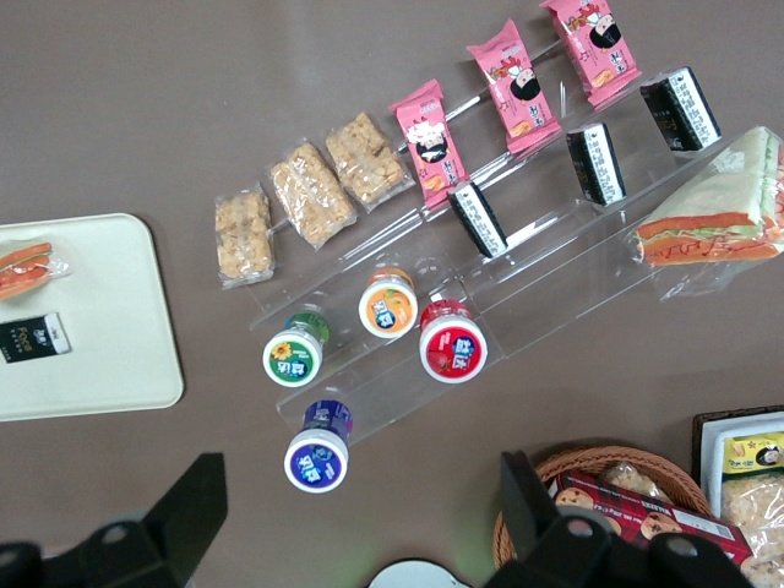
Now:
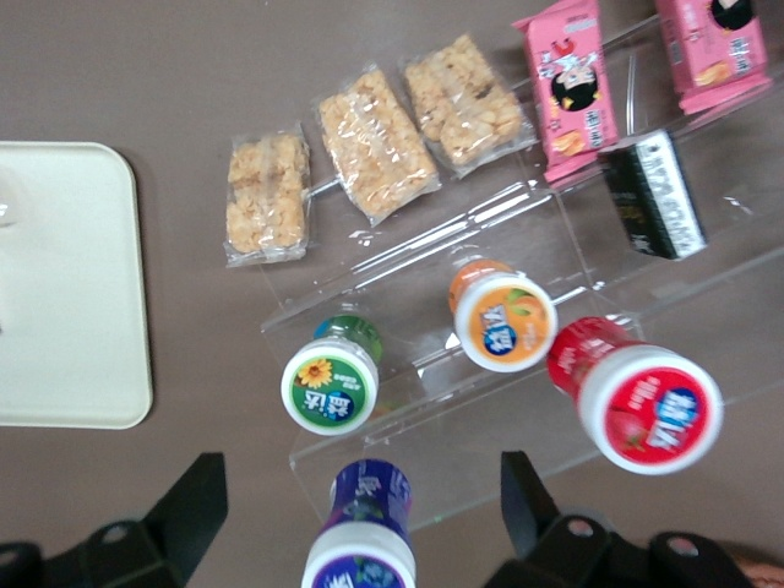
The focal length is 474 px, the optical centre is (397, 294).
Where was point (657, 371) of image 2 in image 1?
[450, 329]
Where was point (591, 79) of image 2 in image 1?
[442, 140]
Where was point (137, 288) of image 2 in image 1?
[163, 309]
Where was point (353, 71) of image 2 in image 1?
[291, 144]
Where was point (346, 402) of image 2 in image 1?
[302, 366]
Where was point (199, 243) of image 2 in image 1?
[201, 272]
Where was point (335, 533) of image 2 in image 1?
[299, 436]
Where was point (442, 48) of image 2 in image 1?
[348, 123]
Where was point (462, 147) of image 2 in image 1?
[366, 193]
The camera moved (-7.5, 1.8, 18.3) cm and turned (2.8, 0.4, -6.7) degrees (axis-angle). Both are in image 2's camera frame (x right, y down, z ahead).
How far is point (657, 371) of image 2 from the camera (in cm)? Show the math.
In image 1: (450, 329)
Lens distortion: small
With the camera's turn undone = (450, 329) rotated by (-2.8, -0.4, 6.7) degrees = (441, 358)
Disparity in x = 441 - 657 = -216 px
Pixels from centre = 441 - 397 = 44 px
Depth = (focal length * move right - pixels from centre * move ahead) / disparity = (474 * (-7.5) - 44 * 18.3) / (-216) = (-3555 - 805.2) / (-216) = -4360.2 / (-216) = 20.2 cm
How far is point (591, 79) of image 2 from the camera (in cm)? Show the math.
In image 1: (442, 140)
Lens distortion: small
With the camera's turn undone = (442, 140) rotated by (-2.8, -0.4, 6.7) degrees = (454, 171)
Disparity in x = 454 - 591 = -137 px
Pixels from centre = 454 - 397 = 57 px
Depth = (focal length * move right - pixels from centre * move ahead) / disparity = (474 * (-7.5) - 57 * 18.3) / (-137) = (-3555 - 1043.1) / (-137) = -4598.1 / (-137) = 33.6 cm
